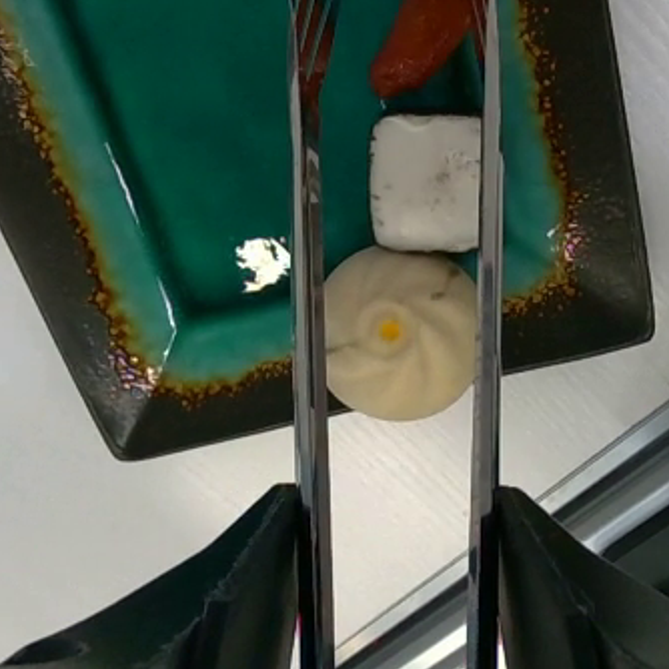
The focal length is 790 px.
The plate near x=179, y=137 stays put; if you carried the white cube near x=427, y=181 there, would you move it right or left across the image? Answer in JSON. -> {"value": "left"}
what move in the camera's directions, left/right, up/down and forward/back, gets the plate near x=179, y=137 to where the beige bun near x=395, y=333 is? (in centimeters) Use signs: + is right and up and forward. Answer in JSON. -> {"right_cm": 7.3, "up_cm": -6.8, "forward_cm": -1.9}
Looking at the picture, is the beige bun near x=395, y=333 down or up from the white cube near x=427, y=181? Just say which. Answer in JSON. -> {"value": "down"}
